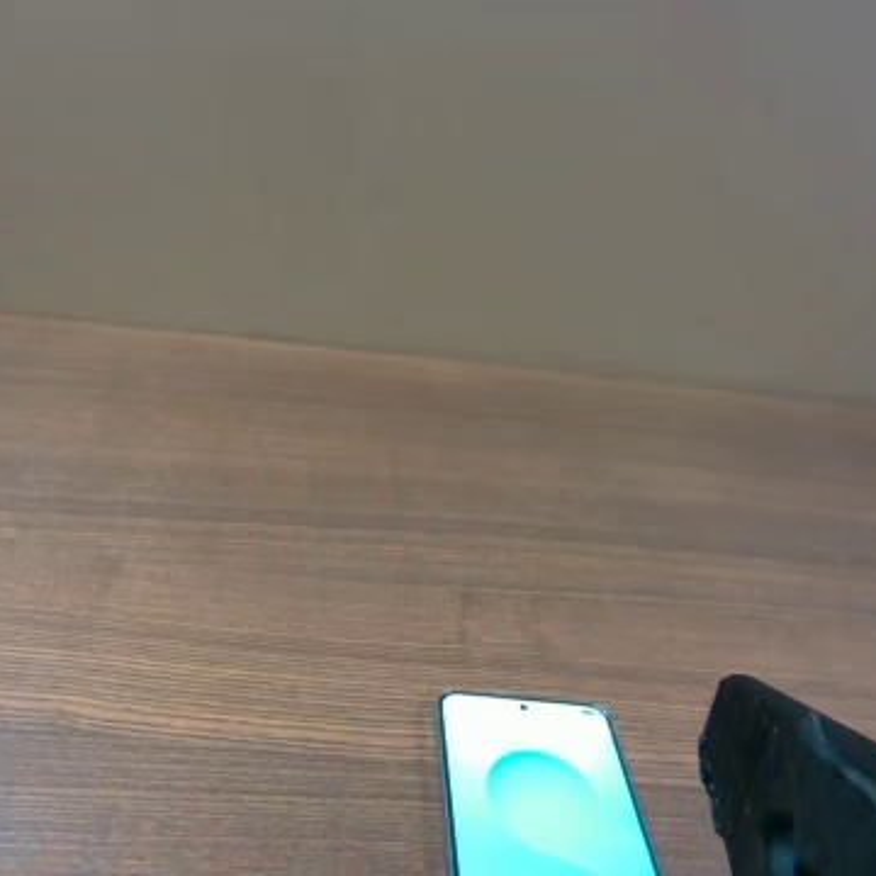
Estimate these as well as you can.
Say how far the tool tip is from the phone.
A) 13.6 cm B) 21.6 cm C) 34.5 cm
B)
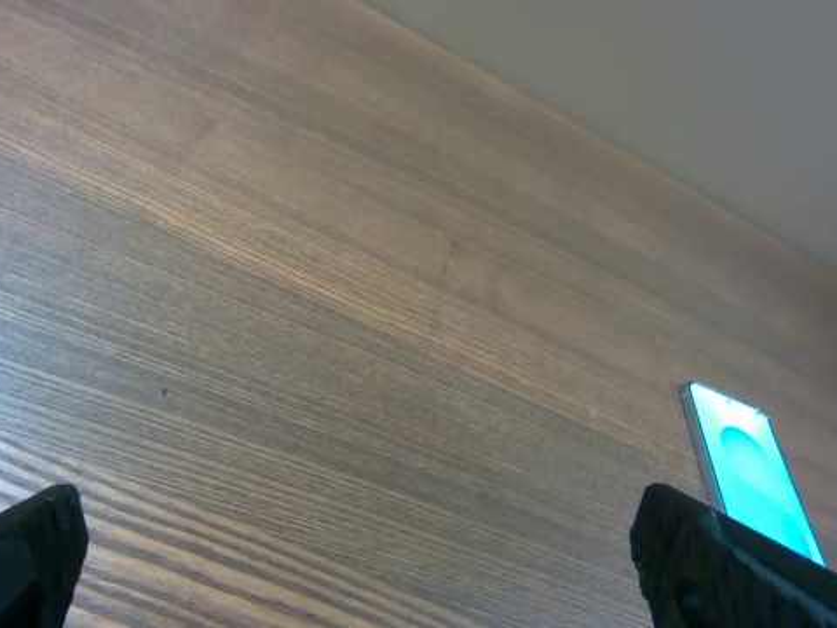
Say how far the tool tip is from the phone.
A) 16.1 cm B) 34.3 cm
B)
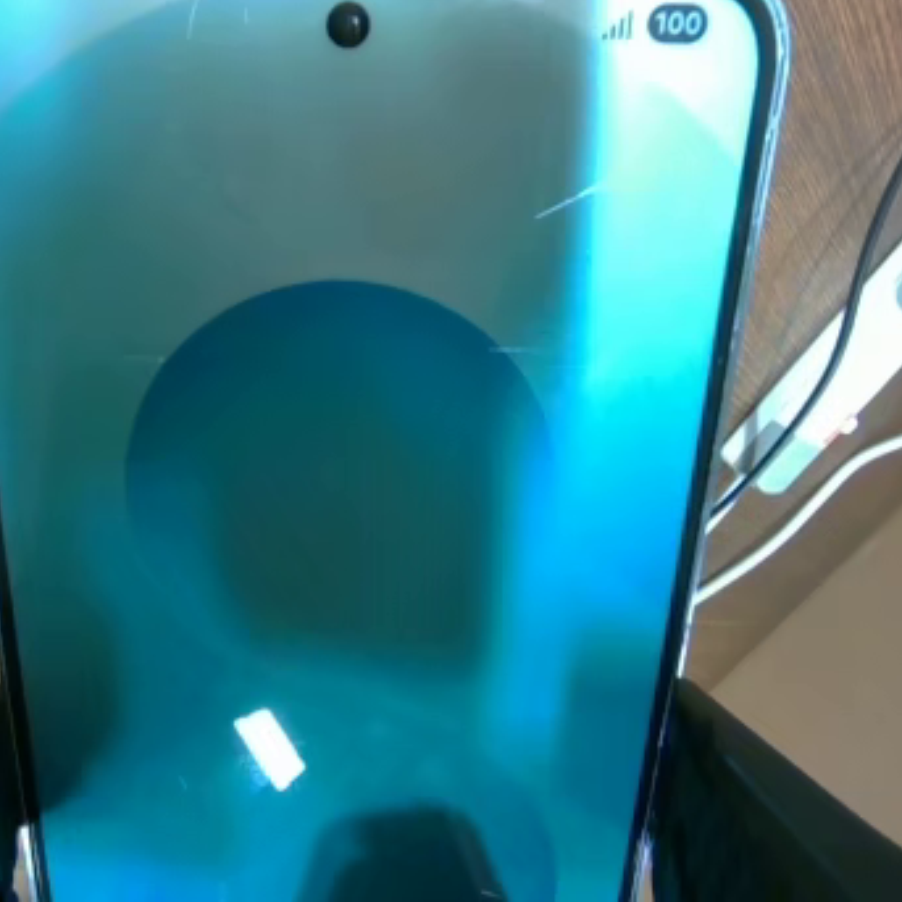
Say how far the tool tip is from the phone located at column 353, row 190.
A) 1.5 cm B) 5.9 cm C) 2.4 cm D) 3.7 cm
B)
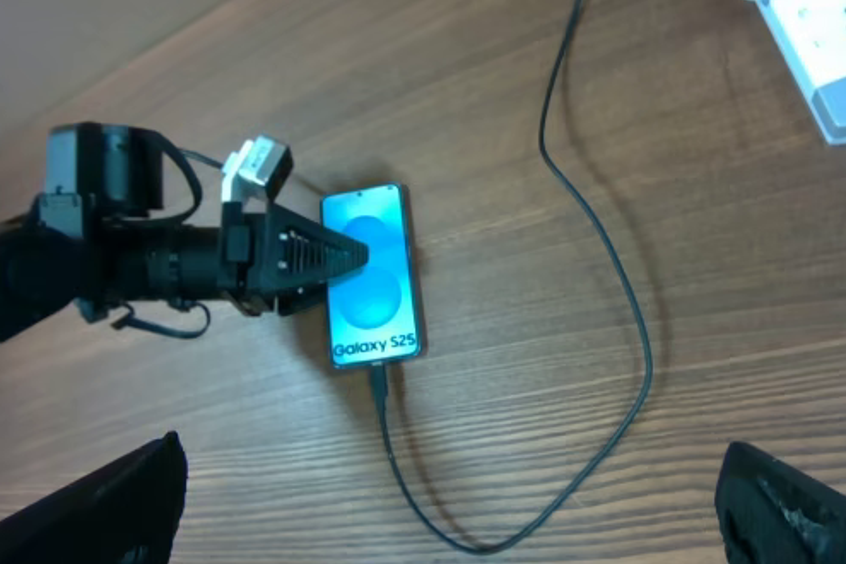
Say how far the tool tip is from the phone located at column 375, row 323.
A) 160.0 cm B) 350.2 cm C) 33.4 cm D) 73.1 cm
C)
